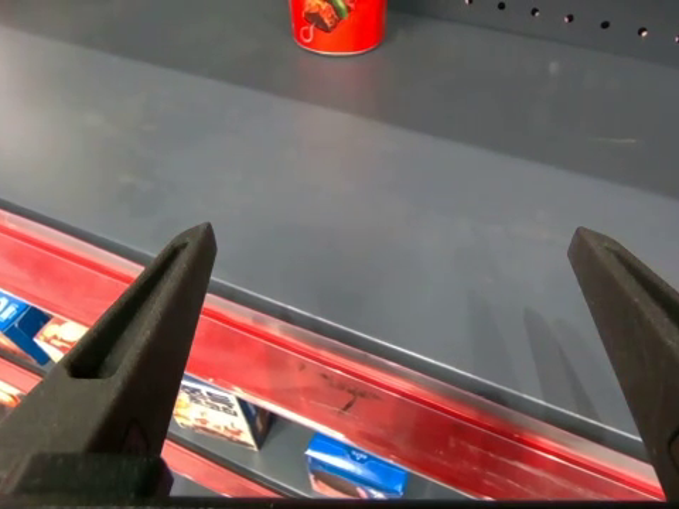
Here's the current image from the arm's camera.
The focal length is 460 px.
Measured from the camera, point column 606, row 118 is 255mm away.
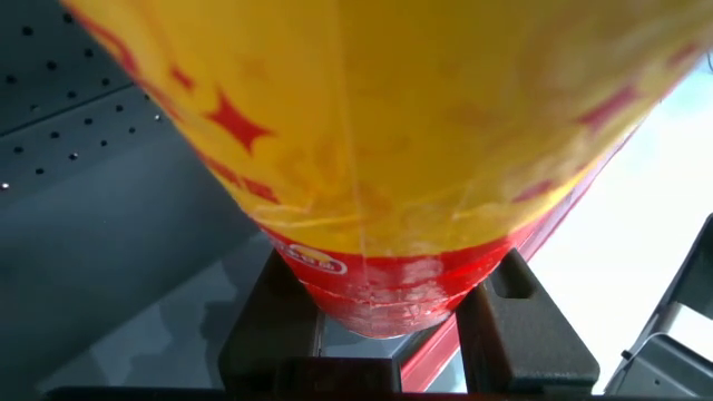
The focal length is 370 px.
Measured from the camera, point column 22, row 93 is 252mm away.
